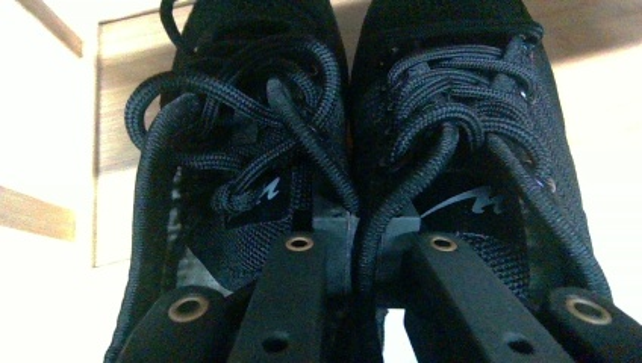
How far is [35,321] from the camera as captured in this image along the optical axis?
0.583 feet

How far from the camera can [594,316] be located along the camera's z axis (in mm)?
56

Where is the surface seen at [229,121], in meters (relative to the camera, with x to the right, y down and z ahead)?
(-0.028, -0.018, 0.099)

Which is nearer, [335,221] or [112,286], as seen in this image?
[335,221]

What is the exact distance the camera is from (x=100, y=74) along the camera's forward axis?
0.748 ft

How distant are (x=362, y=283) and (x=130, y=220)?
16.1cm

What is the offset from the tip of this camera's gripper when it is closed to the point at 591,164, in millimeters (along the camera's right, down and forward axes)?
(145, -18, 73)

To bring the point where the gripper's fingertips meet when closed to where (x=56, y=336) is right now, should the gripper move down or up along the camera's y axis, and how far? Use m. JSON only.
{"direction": "down", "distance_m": 0.075}

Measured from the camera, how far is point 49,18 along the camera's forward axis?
8.27 inches

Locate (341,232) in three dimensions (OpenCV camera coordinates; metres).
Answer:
(0.005, 0.013, 0.083)

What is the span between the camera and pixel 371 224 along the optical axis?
0.263 ft

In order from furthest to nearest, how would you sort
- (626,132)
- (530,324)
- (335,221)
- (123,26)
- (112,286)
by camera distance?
(123,26)
(626,132)
(112,286)
(335,221)
(530,324)

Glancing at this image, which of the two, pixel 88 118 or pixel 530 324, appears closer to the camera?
pixel 530 324

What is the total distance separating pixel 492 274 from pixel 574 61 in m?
0.219

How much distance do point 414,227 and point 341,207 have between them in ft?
0.061

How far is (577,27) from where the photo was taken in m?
0.220

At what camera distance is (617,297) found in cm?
16.4

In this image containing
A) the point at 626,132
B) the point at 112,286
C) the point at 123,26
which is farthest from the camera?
the point at 123,26

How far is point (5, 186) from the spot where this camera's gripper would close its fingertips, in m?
0.157

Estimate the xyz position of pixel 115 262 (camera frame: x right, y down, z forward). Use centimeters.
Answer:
(-11.2, 4.4, 17.7)

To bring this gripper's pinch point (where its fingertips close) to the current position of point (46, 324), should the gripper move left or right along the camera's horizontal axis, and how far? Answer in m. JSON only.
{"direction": "left", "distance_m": 0.159}

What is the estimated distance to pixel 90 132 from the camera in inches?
8.22

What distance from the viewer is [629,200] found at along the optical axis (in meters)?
0.181

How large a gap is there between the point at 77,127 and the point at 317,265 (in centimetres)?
21.8

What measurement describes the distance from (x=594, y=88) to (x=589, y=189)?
68 mm

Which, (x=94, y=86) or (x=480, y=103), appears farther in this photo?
(x=94, y=86)

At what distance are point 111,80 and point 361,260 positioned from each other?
23.0 centimetres
